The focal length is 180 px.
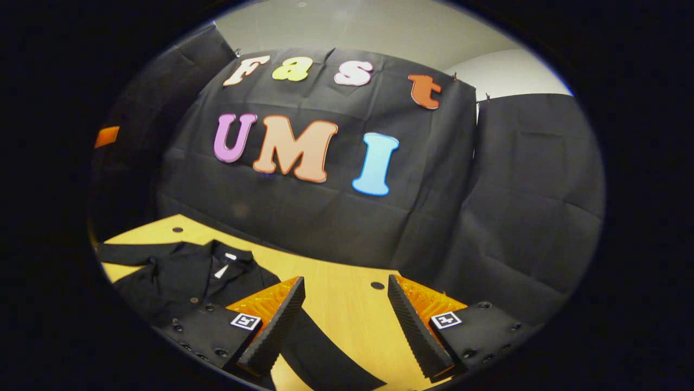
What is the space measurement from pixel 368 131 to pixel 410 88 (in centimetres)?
36.5

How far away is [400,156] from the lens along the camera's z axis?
690 millimetres

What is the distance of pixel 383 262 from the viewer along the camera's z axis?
2.559ft

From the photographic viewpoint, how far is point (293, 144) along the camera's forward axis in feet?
2.25

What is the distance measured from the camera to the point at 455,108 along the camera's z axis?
1.966ft

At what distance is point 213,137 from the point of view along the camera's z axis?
0.64m

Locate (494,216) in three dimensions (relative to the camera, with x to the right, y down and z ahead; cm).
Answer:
(66.7, 2.3, 58.4)

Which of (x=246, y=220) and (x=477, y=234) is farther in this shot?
(x=246, y=220)

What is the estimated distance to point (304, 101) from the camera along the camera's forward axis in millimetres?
649

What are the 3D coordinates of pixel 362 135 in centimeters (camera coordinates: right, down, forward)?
(8.0, -36.1, 67.6)

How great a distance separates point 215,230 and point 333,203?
0.55 meters

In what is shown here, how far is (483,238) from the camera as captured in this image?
0.60 metres

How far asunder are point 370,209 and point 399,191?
14.9 cm

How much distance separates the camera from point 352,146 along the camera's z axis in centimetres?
68.6

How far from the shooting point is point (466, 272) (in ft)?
2.05

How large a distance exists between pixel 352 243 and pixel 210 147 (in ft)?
2.88

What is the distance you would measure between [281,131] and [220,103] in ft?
1.46

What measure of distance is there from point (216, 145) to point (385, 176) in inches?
32.73

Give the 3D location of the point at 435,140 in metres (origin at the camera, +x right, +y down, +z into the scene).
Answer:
(0.402, -0.356, 0.657)
